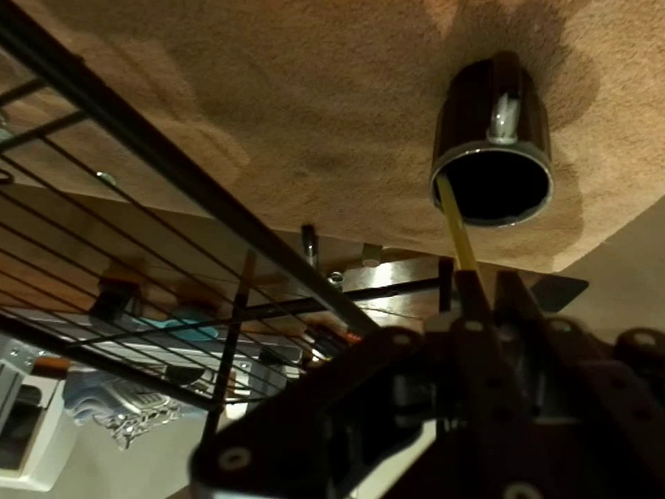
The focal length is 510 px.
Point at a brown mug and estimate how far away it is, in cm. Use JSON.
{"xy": [465, 117], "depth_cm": 29.2}
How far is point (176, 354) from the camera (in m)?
0.721
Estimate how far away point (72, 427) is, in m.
1.033
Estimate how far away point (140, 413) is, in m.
0.870
